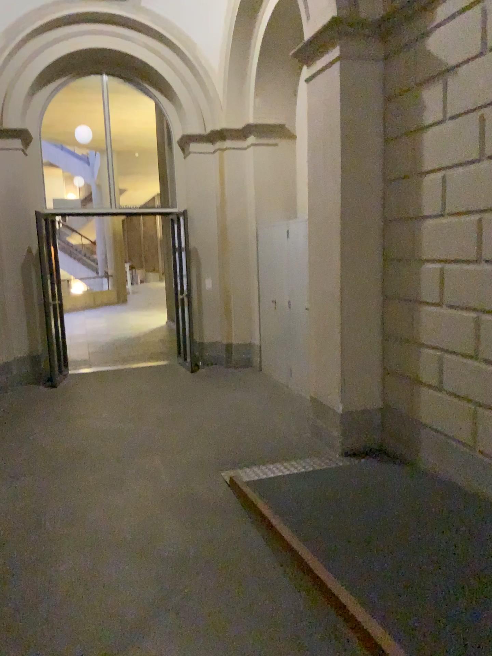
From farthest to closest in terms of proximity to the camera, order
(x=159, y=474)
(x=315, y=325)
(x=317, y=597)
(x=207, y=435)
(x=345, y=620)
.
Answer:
1. (x=207, y=435)
2. (x=315, y=325)
3. (x=159, y=474)
4. (x=317, y=597)
5. (x=345, y=620)

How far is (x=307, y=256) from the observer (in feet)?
13.7

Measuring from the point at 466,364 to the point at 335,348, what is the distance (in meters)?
1.11

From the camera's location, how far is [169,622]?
7.75 ft

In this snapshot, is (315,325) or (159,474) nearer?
(159,474)

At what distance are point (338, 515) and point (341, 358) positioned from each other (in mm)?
1448

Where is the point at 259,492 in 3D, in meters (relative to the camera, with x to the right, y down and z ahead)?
(0.09, 1.06, 3.36)

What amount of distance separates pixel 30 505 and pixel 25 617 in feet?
3.72

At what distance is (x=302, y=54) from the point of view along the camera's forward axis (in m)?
4.11

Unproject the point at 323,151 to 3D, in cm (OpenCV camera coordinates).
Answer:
(57, -124, 397)

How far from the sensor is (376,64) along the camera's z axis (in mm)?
3889

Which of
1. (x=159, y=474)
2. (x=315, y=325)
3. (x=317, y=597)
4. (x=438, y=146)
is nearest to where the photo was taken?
(x=317, y=597)

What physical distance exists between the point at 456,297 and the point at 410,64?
1573mm

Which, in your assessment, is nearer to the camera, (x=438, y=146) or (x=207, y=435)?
(x=438, y=146)

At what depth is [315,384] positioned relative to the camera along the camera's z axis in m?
4.47

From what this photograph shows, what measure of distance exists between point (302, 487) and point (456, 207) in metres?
1.95

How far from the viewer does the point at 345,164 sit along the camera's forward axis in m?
3.95

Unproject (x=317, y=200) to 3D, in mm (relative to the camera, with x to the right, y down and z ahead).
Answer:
(542, -900, 4051)

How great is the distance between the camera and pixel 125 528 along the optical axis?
3.14 metres

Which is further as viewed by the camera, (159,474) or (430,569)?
(159,474)

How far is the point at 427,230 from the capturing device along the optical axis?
351 centimetres

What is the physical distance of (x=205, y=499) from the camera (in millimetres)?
3459

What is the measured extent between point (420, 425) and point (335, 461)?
0.69 meters
